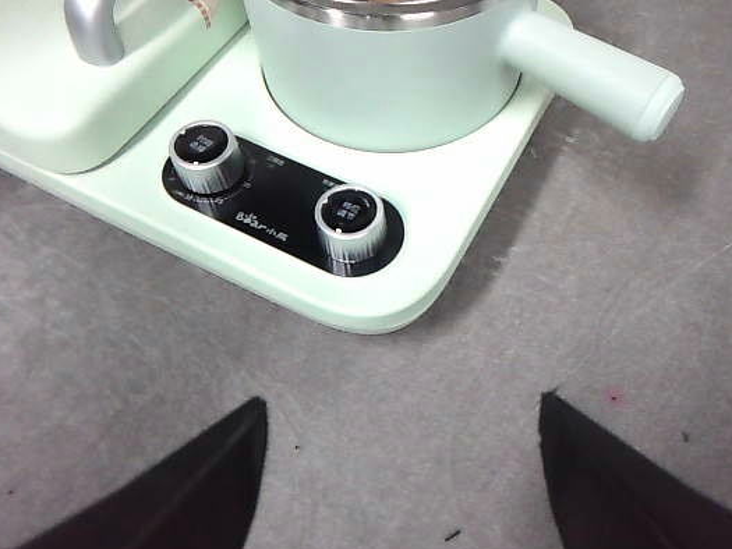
I'd like the distance from the camera to point x=377, y=180. Report lengths in centimetres.
33.0 centimetres
please estimate depth for point x=322, y=21
Report lengths in centimetres.
27.2 centimetres
Depth of point x=591, y=151 from the viewer in centimetres?
40.5 centimetres
What distance is point x=455, y=77 from the camera at in centimetres?
29.9 centimetres
How far is point x=248, y=225 located from point x=377, y=180 in centimetres?
7.0 centimetres
distance camera point x=174, y=87
Report lengths in centimetres.
36.0 centimetres
